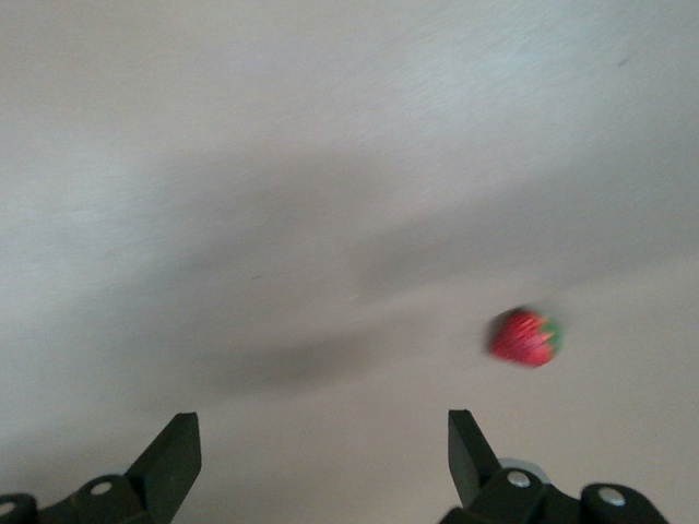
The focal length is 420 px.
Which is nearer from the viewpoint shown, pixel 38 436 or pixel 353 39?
pixel 353 39

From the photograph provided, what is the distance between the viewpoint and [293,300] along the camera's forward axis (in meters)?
0.255

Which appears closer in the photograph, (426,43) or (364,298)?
(426,43)

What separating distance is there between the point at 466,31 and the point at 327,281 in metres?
0.152

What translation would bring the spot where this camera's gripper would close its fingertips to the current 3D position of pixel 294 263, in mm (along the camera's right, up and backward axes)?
(-23, 60, -85)

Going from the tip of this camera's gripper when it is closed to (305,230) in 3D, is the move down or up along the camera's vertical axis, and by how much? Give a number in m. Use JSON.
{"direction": "up", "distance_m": 0.079}

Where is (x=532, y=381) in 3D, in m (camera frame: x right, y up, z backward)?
(0.116, -0.076, -0.271)

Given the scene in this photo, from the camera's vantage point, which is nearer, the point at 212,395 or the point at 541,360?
the point at 541,360

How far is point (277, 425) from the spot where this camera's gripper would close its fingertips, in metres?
0.134

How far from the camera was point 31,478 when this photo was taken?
0.962 feet

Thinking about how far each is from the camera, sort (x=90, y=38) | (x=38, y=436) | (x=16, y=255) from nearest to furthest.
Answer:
(x=90, y=38) → (x=16, y=255) → (x=38, y=436)

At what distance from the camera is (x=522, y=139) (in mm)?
226

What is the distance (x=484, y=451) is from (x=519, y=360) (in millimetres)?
143

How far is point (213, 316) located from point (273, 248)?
0.191 ft

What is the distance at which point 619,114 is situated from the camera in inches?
8.74

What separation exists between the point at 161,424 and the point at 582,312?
0.923 ft

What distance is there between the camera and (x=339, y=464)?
0.292 m

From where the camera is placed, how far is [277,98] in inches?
8.72

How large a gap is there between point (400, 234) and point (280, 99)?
9.8 cm

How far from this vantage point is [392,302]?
255 mm

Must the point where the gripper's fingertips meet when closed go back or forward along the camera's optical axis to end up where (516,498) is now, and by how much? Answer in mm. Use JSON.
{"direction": "back", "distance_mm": 67}

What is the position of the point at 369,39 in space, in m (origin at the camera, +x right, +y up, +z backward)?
(0.009, 0.113, -0.213)

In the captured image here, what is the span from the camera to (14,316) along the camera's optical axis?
25.9 cm

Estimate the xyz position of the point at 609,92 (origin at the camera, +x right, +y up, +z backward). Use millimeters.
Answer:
(135, 90, -219)

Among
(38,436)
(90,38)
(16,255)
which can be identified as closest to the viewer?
(90,38)

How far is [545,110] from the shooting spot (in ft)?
0.728

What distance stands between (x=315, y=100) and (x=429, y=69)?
0.061 meters
